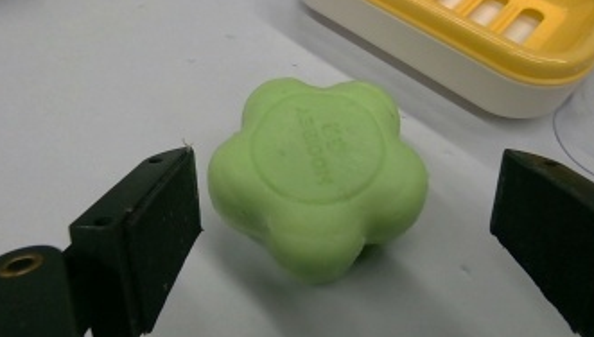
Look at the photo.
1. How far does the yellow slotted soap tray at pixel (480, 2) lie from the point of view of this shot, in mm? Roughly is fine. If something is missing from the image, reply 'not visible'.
177 millimeters
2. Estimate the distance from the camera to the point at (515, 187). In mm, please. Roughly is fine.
87 millimeters
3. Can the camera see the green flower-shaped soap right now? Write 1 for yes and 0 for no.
1
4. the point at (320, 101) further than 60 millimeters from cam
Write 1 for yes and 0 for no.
1
